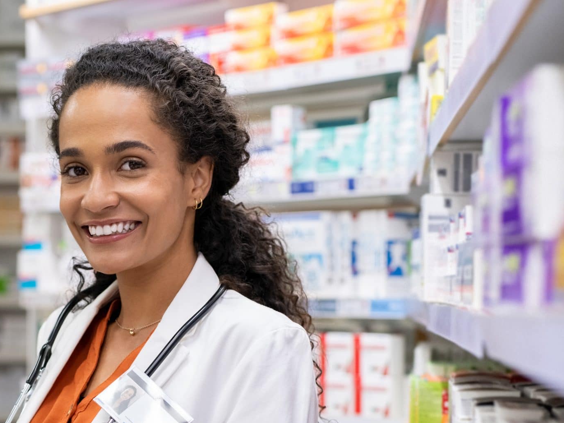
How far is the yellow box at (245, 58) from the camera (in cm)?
333.0
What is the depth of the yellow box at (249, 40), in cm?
334.6
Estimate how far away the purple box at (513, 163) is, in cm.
97.3
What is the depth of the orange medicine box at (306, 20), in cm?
321.3
